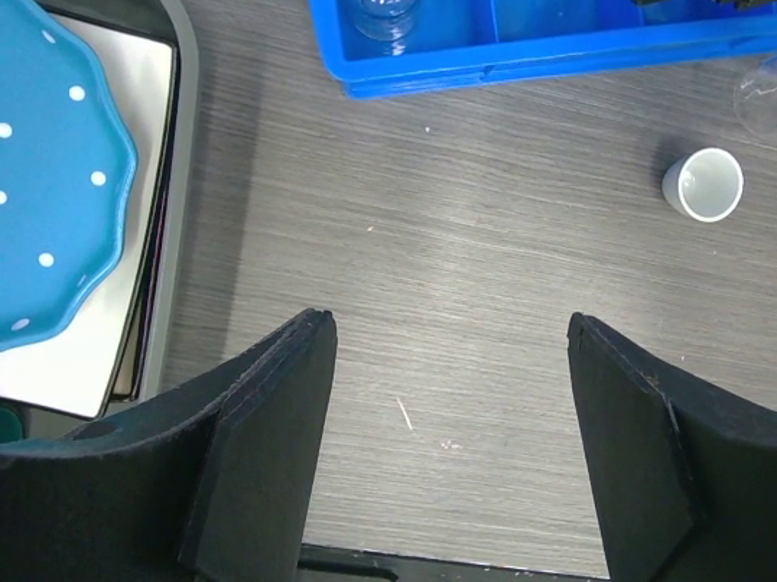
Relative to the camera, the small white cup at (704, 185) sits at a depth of 37.7 centimeters.
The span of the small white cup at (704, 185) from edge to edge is 4.8 centimeters.
